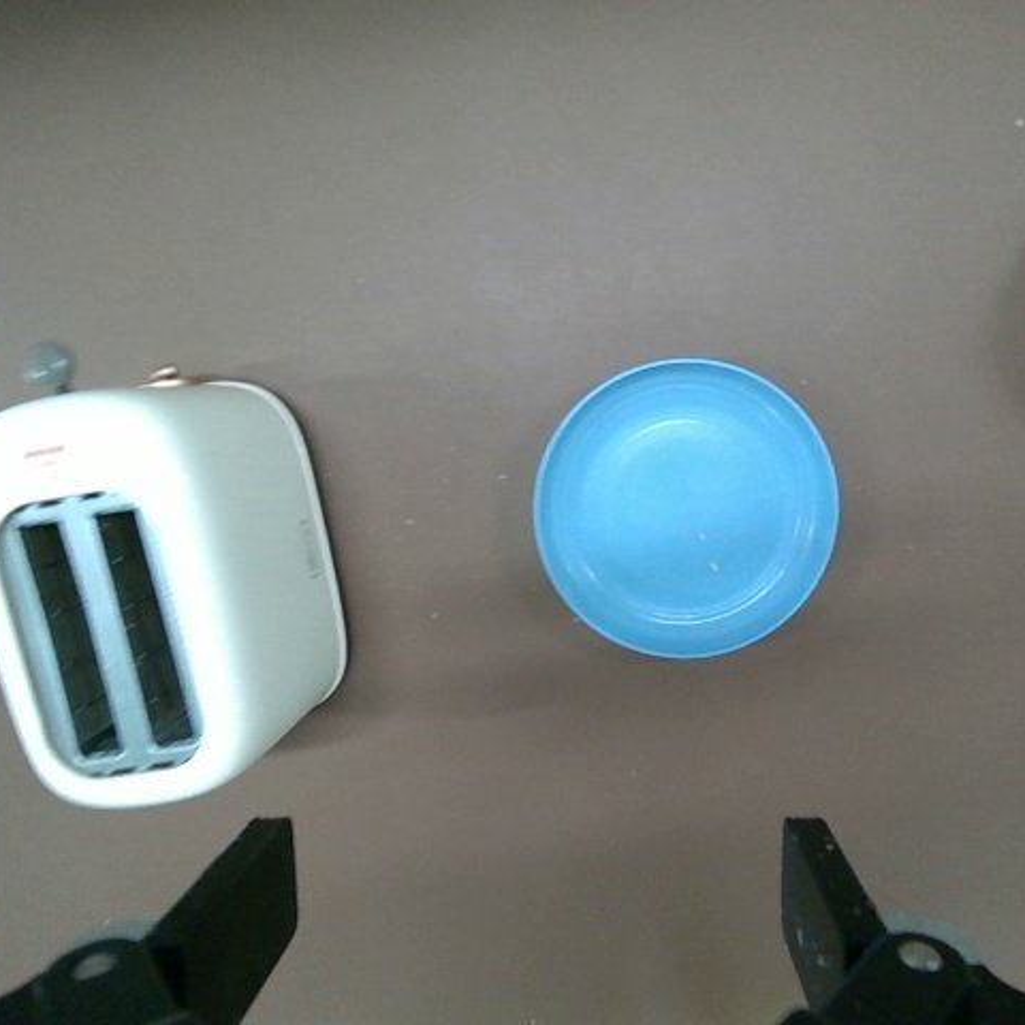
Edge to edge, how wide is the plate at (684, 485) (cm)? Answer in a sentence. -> The plate at (684, 485) measures 19.8 cm across.
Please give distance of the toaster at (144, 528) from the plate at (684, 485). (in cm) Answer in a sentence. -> distance from the toaster at (144, 528) to the plate at (684, 485) is roughly 32.0 cm
